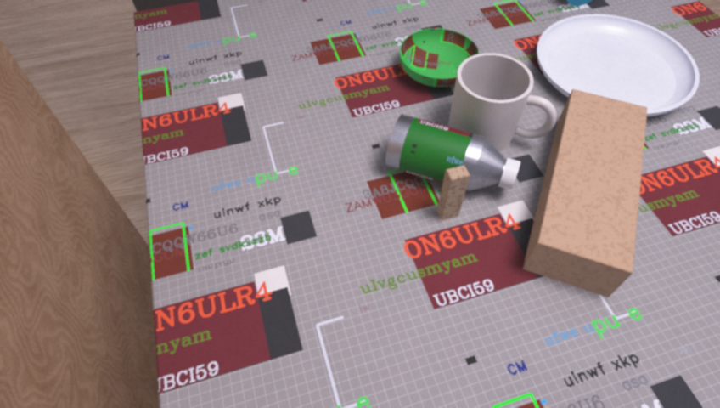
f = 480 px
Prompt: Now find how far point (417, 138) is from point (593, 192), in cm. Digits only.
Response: 17

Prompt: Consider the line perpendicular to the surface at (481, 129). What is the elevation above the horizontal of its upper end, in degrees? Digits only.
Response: 1

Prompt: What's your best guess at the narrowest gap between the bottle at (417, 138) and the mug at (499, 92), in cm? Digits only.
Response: 1

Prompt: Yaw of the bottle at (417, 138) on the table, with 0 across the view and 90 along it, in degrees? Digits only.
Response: 22

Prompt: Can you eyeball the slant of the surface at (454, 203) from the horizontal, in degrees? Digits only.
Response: 90

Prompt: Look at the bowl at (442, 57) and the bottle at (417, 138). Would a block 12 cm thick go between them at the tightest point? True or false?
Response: false

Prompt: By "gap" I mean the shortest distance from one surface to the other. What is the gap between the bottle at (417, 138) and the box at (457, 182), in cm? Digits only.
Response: 1

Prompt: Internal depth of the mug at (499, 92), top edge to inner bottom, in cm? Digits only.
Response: 8

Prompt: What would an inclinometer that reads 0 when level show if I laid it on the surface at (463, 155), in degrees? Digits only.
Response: 32

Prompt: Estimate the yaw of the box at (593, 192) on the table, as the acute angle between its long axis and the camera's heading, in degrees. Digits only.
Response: 23

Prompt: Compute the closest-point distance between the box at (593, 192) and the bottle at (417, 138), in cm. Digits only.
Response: 3

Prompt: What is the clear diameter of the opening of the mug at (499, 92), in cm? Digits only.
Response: 7

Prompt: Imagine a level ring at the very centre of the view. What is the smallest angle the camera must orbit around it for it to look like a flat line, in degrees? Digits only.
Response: 55

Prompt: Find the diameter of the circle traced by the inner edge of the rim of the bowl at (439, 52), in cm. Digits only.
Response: 10

